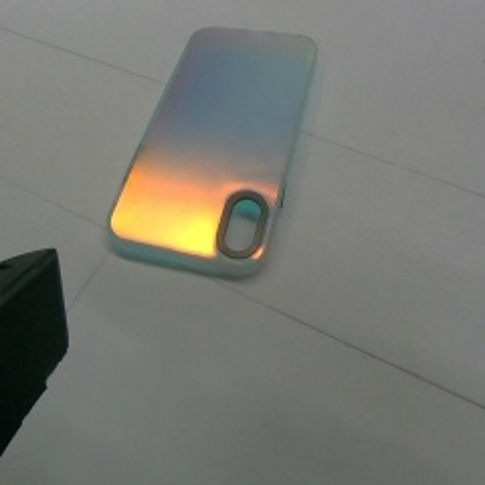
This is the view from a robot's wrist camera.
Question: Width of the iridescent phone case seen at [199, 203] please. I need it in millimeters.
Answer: 77 mm

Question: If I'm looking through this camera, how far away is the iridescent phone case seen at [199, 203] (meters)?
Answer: 0.209 m

